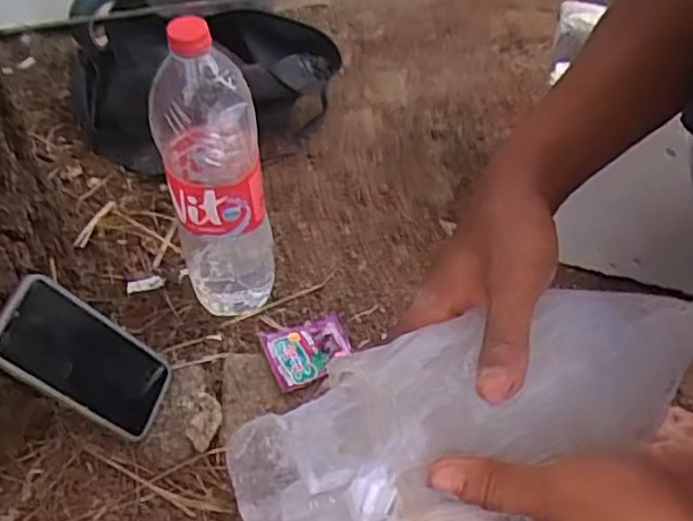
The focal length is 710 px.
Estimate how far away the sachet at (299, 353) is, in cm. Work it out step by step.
Edges: (268, 364), (348, 338)
True size ≈ 8.2 cm
Apparent size = √((348 - 268)² + (364 - 338)²) = 84 px
Distance from the camera = focal length × true size / apparent size = 710 × 8.2 / 84 = 69.3 cm
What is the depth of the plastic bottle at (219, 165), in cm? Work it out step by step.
Edges: (175, 18), (248, 314)
True size ≈ 28.0 cm
Apparent size = √((248 - 175)² + (314 - 18)²) = 305 px
Distance from the camera = focal length × true size / apparent size = 710 × 28.0 / 305 = 65.2 cm
